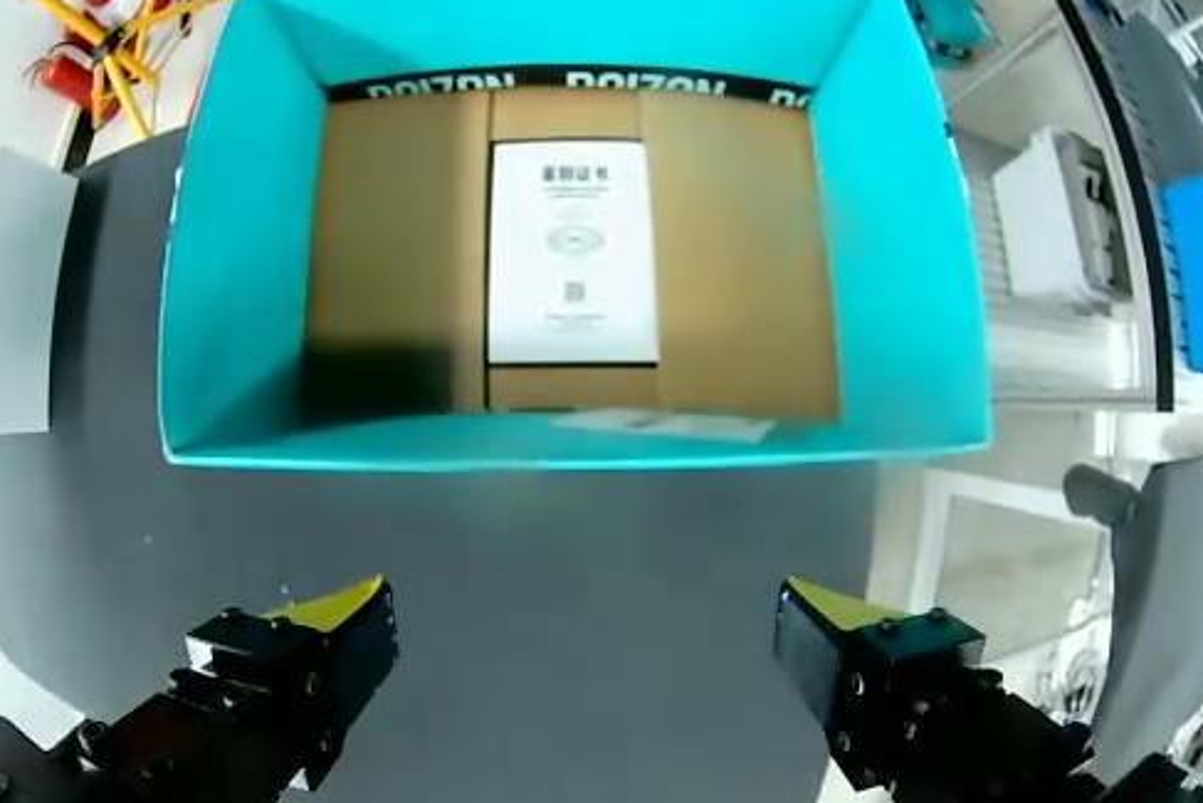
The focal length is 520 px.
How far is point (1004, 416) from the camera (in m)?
1.020
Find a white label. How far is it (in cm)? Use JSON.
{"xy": [574, 302], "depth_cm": 34.7}
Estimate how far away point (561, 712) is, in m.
0.351
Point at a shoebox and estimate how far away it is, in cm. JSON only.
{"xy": [633, 218], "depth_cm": 34.6}
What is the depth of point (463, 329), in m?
0.345
